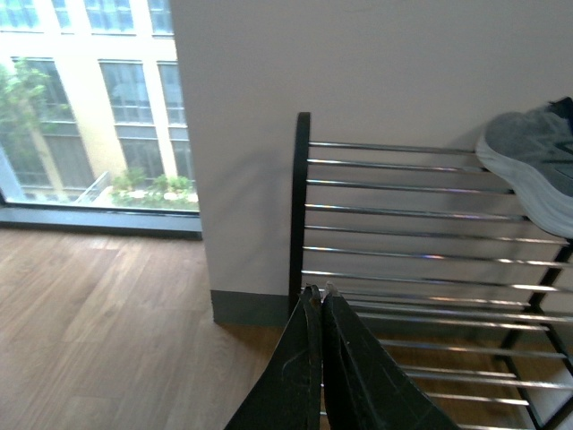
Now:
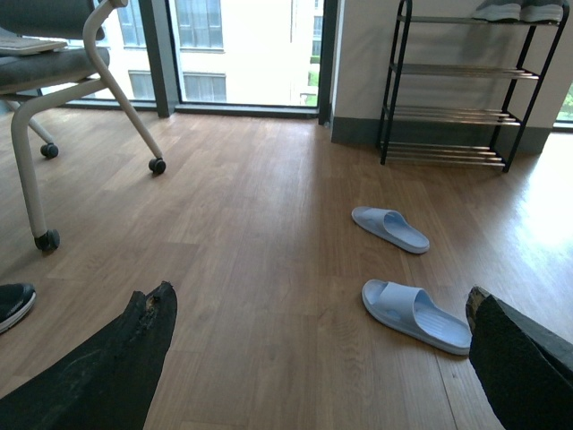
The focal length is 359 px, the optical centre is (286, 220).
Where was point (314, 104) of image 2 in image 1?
hidden
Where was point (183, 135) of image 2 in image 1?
hidden
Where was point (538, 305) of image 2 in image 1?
hidden
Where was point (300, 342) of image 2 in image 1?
hidden
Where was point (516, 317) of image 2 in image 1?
on the gripper
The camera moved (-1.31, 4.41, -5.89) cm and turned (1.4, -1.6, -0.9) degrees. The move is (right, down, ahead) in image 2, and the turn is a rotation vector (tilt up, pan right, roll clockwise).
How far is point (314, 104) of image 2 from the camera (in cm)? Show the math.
In image 1: hidden, so can't triangulate
Depth ≈ 207.6 cm
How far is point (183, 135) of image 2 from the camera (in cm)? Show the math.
In image 1: hidden, so can't triangulate
Depth ≈ 168.8 cm
